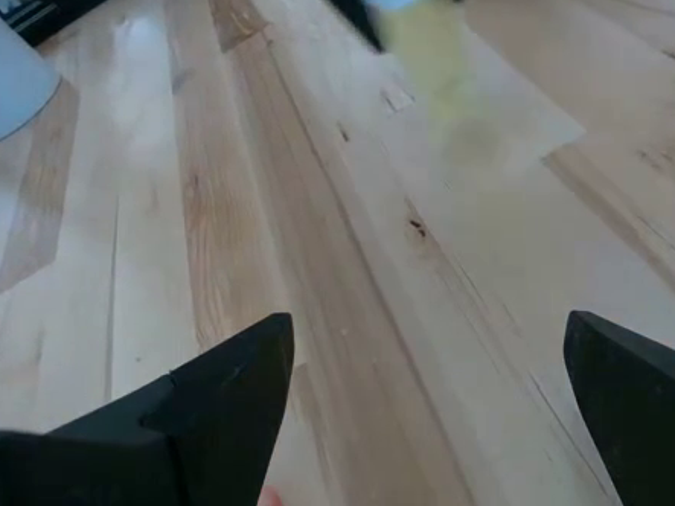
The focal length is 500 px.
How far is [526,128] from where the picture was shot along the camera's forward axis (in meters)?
0.191

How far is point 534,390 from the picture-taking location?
0.137 metres

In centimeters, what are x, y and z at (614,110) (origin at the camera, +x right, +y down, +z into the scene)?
(10.4, -5.4, 17.6)

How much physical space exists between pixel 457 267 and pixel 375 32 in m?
0.085

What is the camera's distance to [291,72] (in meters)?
0.299

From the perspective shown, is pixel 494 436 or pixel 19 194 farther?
pixel 19 194

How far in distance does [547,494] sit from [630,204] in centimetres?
9.4

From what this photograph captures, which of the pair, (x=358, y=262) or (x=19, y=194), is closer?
(x=358, y=262)

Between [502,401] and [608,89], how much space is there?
0.129 m

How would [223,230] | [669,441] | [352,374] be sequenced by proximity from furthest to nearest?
[223,230] > [352,374] > [669,441]

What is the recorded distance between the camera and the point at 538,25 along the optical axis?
223 millimetres

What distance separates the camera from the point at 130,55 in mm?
439

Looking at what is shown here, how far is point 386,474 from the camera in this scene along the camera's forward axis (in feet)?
0.474

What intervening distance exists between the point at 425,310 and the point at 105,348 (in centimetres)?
15.2

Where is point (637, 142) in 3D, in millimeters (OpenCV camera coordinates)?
(106, -39, 165)

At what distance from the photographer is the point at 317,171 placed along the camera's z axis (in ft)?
0.775

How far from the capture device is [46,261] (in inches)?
11.94

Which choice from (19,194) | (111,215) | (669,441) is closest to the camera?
(669,441)

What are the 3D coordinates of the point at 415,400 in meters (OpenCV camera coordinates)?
(0.024, 0.045, 0.152)

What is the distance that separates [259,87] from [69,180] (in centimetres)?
15.1

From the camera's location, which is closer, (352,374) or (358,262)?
(352,374)

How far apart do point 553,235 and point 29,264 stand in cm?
29.6

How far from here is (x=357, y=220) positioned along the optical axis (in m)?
0.207
